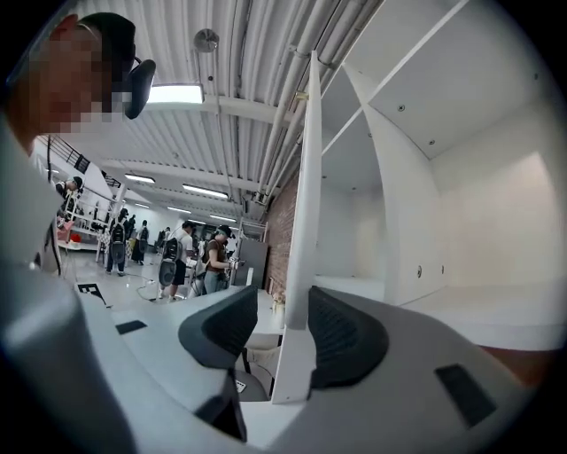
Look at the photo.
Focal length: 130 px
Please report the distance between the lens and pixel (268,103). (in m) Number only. 1.26
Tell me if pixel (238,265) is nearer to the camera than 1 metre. no
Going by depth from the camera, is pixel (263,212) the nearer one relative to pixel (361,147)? no
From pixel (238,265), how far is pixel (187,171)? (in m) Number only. 2.59
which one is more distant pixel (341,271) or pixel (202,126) pixel (202,126)
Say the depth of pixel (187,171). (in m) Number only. 2.75
